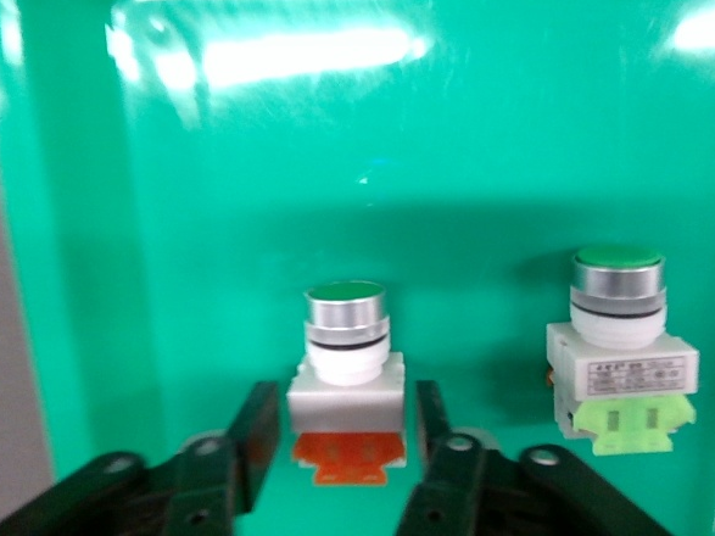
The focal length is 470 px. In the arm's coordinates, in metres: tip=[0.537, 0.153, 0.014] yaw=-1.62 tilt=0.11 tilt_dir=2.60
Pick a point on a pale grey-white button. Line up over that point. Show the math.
Pale grey-white button: pixel (346, 372)
Spot straight below the gripper: (346, 427)
Error right in the picture: about 0.002 m
Error up in the picture: about 0.025 m
Picture right, in the arm's axes = (cos(yaw), sin(yaw)) = (cos(-1.62), sin(-1.62)) = (-0.049, -0.999)
Picture up, in the arm's axes = (-sin(yaw), cos(yaw)) = (0.999, -0.049)
Move = error right * picture right + error up * picture up = 0.002 * (-0.049, -0.999) + 0.025 * (0.999, -0.049) = (0.025, -0.003) m
Goal = tip + move = (0.537, 0.153) + (0.025, -0.003) = (0.562, 0.150) m
Distance to move = sqrt(0.025^2 + (-0.003)^2) = 0.025 m
Already lined up (within 0.02 m)? 0.025 >= 0.02, so no
